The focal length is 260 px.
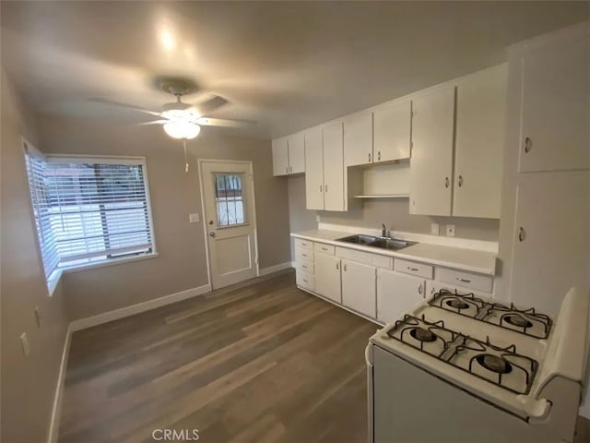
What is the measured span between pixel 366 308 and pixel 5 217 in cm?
308

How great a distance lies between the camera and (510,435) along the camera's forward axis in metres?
0.79

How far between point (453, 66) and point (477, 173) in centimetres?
90

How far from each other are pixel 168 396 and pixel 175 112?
229cm

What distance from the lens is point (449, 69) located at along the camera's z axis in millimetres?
2111

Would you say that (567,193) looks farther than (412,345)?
Yes

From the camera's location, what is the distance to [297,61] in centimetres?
188

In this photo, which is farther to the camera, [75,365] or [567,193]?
[75,365]

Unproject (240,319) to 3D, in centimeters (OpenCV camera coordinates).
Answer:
(-69, 123, 322)

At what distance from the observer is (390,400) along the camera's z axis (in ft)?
3.65

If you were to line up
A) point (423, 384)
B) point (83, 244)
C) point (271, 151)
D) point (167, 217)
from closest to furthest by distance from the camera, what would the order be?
point (423, 384) < point (83, 244) < point (167, 217) < point (271, 151)

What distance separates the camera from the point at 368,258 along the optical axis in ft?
9.66

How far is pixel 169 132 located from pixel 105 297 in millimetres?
2430

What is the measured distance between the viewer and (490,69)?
2082 millimetres

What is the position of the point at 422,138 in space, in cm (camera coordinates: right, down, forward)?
(128, -83, 258)

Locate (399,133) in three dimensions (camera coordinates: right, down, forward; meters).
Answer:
(1.12, -0.95, 2.76)

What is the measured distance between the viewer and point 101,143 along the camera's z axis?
3158 mm

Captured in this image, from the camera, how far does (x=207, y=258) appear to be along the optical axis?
411 cm

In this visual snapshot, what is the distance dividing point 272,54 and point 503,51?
65.4 inches

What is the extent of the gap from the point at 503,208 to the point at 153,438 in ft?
9.79

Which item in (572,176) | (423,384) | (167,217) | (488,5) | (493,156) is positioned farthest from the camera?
(167,217)

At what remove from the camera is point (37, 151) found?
2527 millimetres

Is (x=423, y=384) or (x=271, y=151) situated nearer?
(x=423, y=384)
